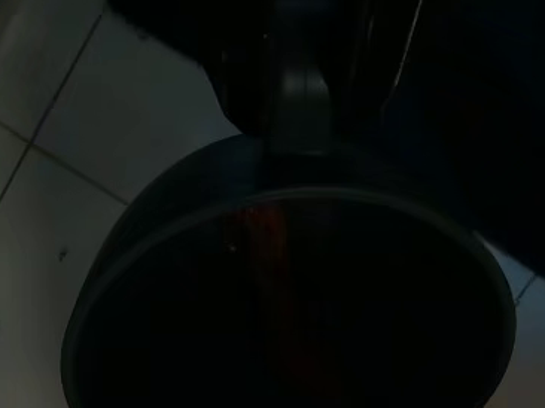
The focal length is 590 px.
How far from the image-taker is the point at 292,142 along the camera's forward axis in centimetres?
8.3

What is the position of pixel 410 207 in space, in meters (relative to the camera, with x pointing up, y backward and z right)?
(0.000, -0.080, 0.018)

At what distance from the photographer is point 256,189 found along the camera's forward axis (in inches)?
2.98

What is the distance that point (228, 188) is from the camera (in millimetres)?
78

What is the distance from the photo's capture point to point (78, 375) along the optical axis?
0.323 feet

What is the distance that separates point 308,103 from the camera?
8.0cm

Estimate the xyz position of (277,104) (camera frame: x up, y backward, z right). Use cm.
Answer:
(1.3, -7.9, 0.1)

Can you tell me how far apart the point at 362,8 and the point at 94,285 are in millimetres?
55

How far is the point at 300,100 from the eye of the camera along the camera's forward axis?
79 millimetres

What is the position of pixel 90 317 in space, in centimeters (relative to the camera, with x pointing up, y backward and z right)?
(-1.8, -9.5, -3.0)

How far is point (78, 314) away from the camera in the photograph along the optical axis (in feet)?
0.299

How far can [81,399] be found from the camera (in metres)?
0.101

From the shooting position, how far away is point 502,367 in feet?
0.355
